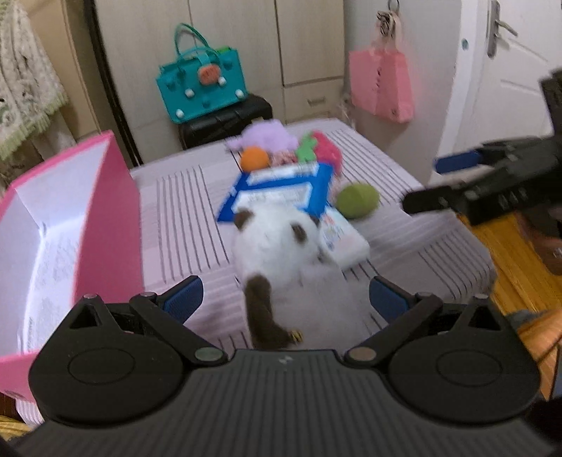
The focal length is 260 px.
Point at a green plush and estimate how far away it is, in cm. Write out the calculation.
Position in the image: (358, 200)
Endpoints: (343, 187), (371, 214)
Apparent size = sqrt((371 - 343)^2 + (214 - 187)^2) = 39 px
True size: about 4.4 cm
Distance from the camera = focal length * true size / apparent size = 260 * 4.4 / 39 = 29.3 cm
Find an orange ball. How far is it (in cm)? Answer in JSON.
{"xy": [254, 158], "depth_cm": 33.5}
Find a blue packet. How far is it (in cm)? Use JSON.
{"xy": [277, 193], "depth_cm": 27.7}
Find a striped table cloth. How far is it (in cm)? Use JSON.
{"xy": [182, 211], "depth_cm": 31.6}
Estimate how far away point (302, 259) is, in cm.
19.5
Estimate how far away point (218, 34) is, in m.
0.823
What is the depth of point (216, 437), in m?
0.032
